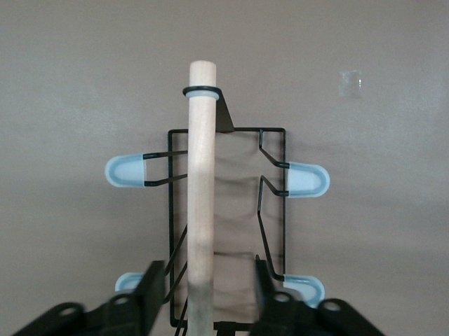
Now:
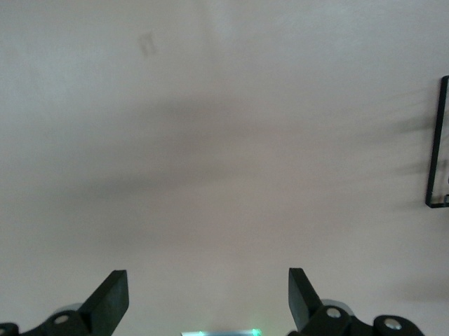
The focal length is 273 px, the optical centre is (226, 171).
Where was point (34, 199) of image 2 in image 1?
[73, 261]
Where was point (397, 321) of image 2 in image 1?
on the gripper
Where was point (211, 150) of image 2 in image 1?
[396, 254]
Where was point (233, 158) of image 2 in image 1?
[428, 276]
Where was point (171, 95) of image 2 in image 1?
[361, 158]
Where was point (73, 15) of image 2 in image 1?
[261, 24]
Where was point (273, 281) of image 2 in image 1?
out of view
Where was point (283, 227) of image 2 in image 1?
out of view
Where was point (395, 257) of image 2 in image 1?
out of view
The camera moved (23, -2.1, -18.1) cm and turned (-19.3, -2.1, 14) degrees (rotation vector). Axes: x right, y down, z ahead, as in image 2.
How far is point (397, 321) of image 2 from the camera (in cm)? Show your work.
In image 1: it moves with the camera, so can't triangulate
Depth by eye ≈ 9.4 cm
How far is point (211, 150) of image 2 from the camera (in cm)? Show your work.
In image 1: (396, 254)
Lens distortion: small
With the camera's turn undone = (396, 254) rotated by (19.3, 2.1, -14) degrees = (411, 117)
Parallax in x = 411 − 211 = 200 px
Pixels from centre = 411 − 226 = 185 px
Depth = (focal length × move right − pixels from centre × move ahead) ÷ parallax = (273 × 23 − 185 × (-18.1)) ÷ 200 = (6279 − (-3348.5)) ÷ 200 = 9627.5 ÷ 200 = 48.1 cm
